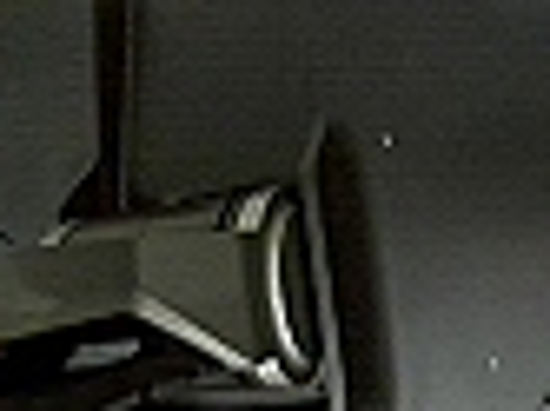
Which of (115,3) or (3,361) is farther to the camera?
(115,3)

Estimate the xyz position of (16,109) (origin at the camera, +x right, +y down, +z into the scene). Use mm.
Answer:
(-222, -84, 552)

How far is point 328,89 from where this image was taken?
41.5 cm

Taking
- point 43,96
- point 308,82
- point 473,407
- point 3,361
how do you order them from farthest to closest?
point 43,96 → point 308,82 → point 473,407 → point 3,361

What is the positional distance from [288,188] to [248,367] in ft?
0.368

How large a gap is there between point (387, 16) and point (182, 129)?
20.2 cm

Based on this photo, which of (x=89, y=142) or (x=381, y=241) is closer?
(x=381, y=241)

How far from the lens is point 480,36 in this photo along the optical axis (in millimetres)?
381

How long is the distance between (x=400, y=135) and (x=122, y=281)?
207mm

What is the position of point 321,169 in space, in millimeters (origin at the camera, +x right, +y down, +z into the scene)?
(32, -25, 407)

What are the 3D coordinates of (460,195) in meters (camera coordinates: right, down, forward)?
(0.120, -0.006, 0.376)

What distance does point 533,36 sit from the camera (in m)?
0.369

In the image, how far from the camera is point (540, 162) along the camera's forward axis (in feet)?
1.185

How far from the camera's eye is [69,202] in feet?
1.665

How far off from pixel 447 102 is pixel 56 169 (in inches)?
12.87

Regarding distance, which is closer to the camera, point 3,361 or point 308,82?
point 3,361

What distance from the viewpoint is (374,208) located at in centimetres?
39.4

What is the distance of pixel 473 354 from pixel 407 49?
0.205 meters

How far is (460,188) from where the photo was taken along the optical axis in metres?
0.377

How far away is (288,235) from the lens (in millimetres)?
362

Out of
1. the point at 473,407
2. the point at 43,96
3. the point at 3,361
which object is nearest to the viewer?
the point at 3,361

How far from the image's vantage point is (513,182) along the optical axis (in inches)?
14.40

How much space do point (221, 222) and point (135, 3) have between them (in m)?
0.291
